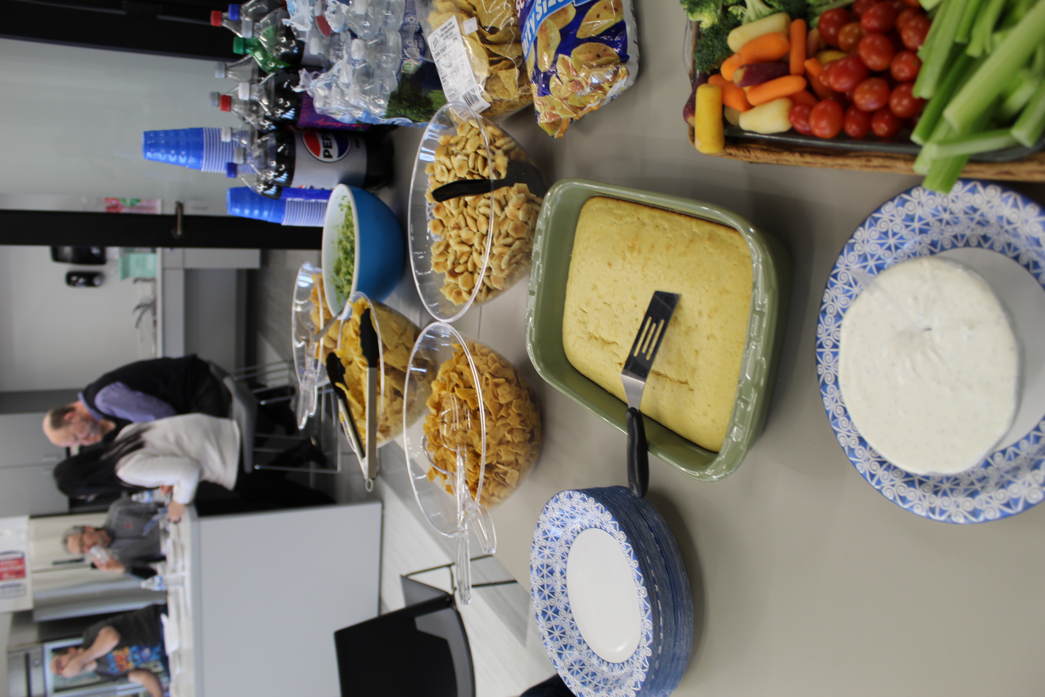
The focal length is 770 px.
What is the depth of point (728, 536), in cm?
80.2
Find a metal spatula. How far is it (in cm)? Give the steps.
Location: (637, 382)
Edge pixels: (631, 489), (656, 291)
Size in pixels = √((656 − 631)² + (489 − 291)²) = 200 px
True size ≈ 21.2 cm
Distance = focal length × true size ÷ size in pixels = 770 × 21.2 ÷ 200 = 81.6 cm
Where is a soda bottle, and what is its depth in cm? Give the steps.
Location: (321, 160)
Edge pixels: (248, 160), (391, 159)
Size in pixels = √((391 − 248)² + (160 − 159)²) = 143 px
True size ≈ 25.1 cm
Distance = focal length × true size ÷ size in pixels = 770 × 25.1 ÷ 143 = 135.2 cm
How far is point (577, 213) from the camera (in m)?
0.910
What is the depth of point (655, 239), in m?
0.799
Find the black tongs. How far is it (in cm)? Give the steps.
Location: (372, 395)
Edge pixels: (364, 311), (368, 489)
Size in pixels = √((368 − 364)² + (489 − 311)²) = 178 px
True size ≈ 28.2 cm
Distance = focal length × true size ÷ size in pixels = 770 × 28.2 ÷ 178 = 122.0 cm
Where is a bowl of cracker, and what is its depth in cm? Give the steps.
Location: (470, 211)
Edge pixels: (458, 318), (475, 113)
Size in pixels = √((475 − 458)² + (318 − 113)²) = 206 px
True size ≈ 27.4 cm
Distance = focal length × true size ÷ size in pixels = 770 × 27.4 ÷ 206 = 102.4 cm
